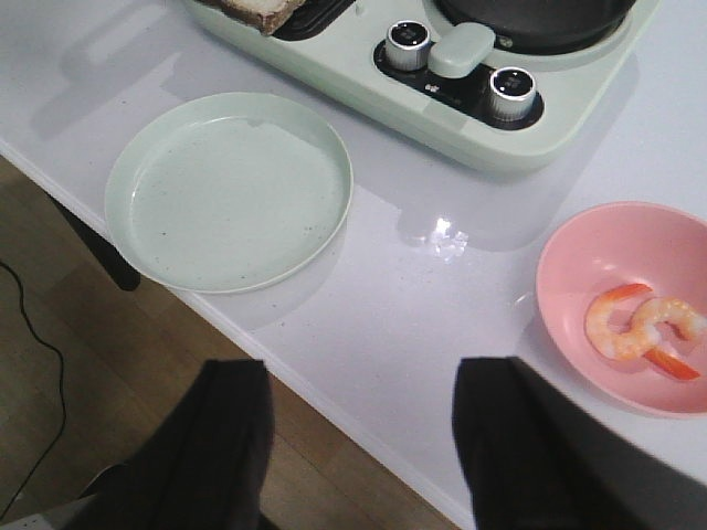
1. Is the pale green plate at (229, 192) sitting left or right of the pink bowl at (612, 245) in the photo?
left
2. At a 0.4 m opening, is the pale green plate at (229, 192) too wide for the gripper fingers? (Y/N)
N
